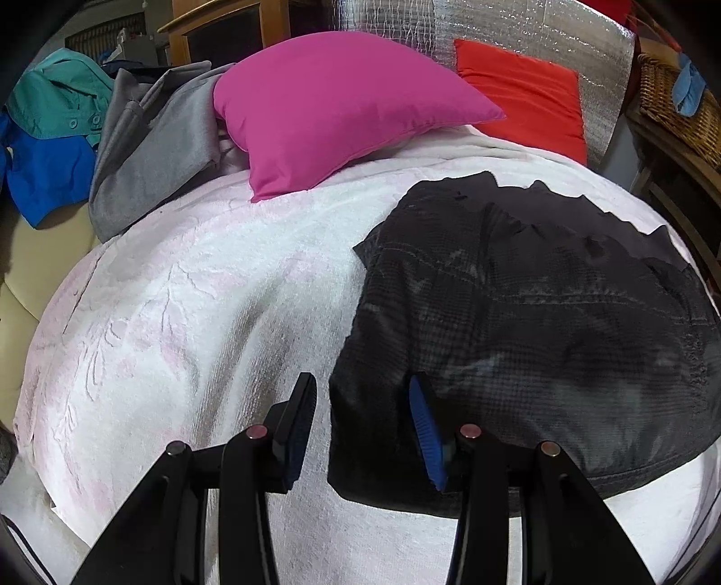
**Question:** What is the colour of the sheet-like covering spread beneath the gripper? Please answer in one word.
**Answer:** White

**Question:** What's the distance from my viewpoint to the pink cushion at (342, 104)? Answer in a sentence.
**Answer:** The camera is separated from the pink cushion at (342, 104) by 10.8 inches.

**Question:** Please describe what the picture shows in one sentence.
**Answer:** The picture shows a two-fingered gripper above a pale covered surface on which a dark piece of fabric is laid, with cushions and assorted clothing in the background.

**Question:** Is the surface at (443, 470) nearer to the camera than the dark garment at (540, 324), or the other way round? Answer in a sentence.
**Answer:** Of the dark garment at (540, 324) and the surface at (443, 470), the camera is closer to the surface at (443, 470).

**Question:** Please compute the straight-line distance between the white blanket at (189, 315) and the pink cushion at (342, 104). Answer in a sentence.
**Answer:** The distance of the white blanket at (189, 315) from the pink cushion at (342, 104) is about 11.7 inches.

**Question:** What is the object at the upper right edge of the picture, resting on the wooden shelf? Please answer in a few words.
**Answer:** A woven wicker basket

